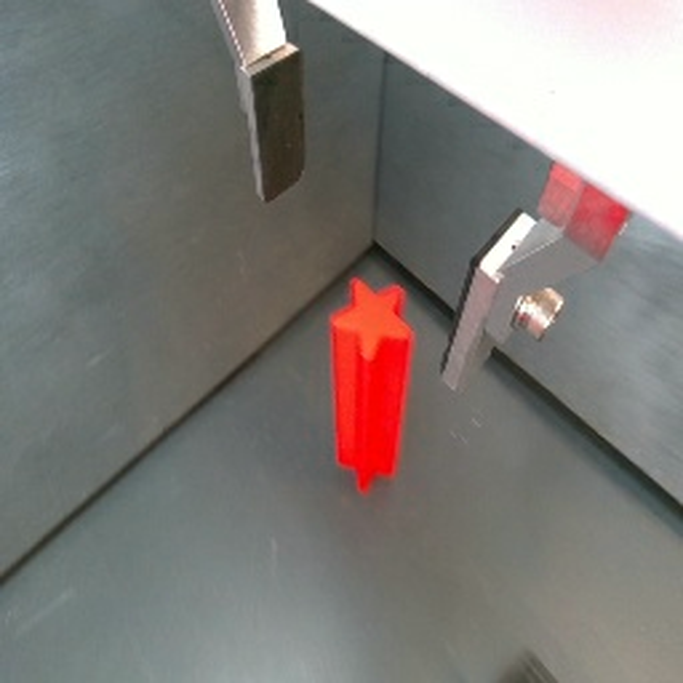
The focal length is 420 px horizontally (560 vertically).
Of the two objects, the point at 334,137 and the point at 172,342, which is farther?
the point at 334,137

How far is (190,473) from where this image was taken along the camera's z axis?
10.23 inches

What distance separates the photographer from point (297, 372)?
294 mm

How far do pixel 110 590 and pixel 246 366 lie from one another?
0.423 ft

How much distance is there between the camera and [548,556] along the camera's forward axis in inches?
9.04

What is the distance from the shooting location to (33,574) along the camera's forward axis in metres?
0.23

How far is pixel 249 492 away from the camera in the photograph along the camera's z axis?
0.830 feet

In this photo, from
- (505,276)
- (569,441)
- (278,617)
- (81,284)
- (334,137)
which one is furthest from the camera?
(334,137)

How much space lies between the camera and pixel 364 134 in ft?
1.07

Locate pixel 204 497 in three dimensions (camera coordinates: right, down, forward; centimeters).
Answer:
(-7.8, 7.0, 25.2)

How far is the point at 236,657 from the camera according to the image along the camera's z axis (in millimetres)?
211

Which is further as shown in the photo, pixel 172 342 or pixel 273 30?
pixel 172 342

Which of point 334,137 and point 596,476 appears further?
point 334,137

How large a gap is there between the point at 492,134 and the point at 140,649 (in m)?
0.32

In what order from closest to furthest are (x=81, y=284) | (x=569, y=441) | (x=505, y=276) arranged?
(x=505, y=276) → (x=81, y=284) → (x=569, y=441)

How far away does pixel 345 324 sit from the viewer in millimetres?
182

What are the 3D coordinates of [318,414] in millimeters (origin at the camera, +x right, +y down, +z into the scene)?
(-10, 35, 278)

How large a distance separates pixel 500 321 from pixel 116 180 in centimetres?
23.4

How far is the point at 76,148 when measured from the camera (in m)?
0.24

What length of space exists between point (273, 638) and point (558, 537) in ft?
0.53

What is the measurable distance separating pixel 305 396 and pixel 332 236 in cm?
9.8

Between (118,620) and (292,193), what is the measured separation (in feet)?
0.74

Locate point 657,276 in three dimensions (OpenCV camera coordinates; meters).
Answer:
(0.187, -0.030, 0.239)
